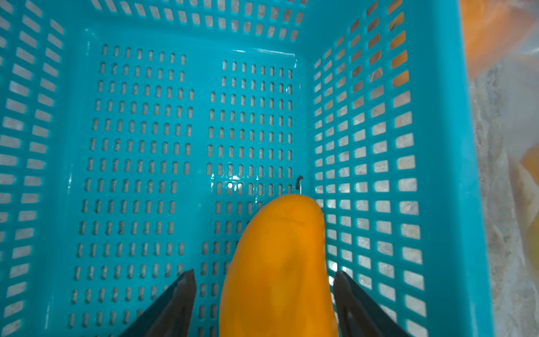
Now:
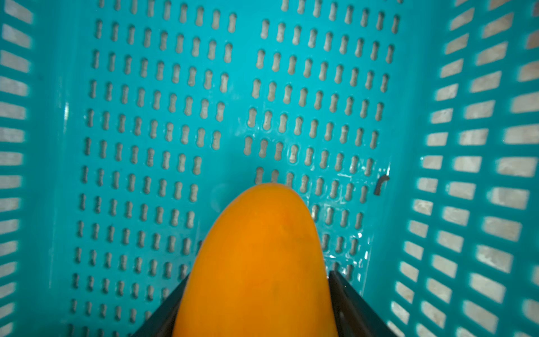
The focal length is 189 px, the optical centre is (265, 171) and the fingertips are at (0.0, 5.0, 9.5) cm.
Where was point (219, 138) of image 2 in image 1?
[188, 167]
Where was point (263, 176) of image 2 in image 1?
[221, 188]
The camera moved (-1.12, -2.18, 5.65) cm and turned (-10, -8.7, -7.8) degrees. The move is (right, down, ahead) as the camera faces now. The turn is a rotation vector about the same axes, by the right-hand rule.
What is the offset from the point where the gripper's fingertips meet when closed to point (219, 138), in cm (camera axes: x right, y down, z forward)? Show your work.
In image 1: (188, 167)
Lens distortion: small, but non-square pixels can throw off triangulation
Estimated depth ≈ 11.2 cm
Right of the camera ≈ -2.7 cm
Down from the camera ≈ -1.8 cm
From the fingertips = (right, down, depth) - fingertips = (-2.7, -1.8, 11.2) - (0.0, 5.0, 9.5) = (-2.7, -6.8, 1.7) cm
Would the fingertips close on that exact spot? no
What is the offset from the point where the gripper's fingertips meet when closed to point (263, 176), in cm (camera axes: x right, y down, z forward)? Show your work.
In image 1: (221, 188)
Lens distortion: small
Without the rotation = (221, 188) rotated by (10, 8.7, 7.8) degrees = (251, 151)
Disparity in y = 151 - 176 = -25 px
Pixels from centre = 151 - 171 = -20 px
Depth = (focal length · move down - pixels from centre · move ahead) / disparity = (189 · (-2.18) - (-20) · 5.65) / (-25) = (-412.02 - (-113)) / (-25) = -299.02 / (-25) = 12.0 cm
Right of the camera = (x - centre x) · depth / focal length = (263 - 265) · 12.0 / 189 = -0.1 cm
Down from the camera = (y - centre y) · depth / focal length = (176 - 171) · 12.0 / 189 = 0.3 cm
From the fingertips = (right, down, depth) - fingertips = (-0.1, 0.3, 12.0) - (0.0, 5.0, 9.5) = (-0.1, -4.7, 2.5) cm
Would the fingertips close on that exact spot? no
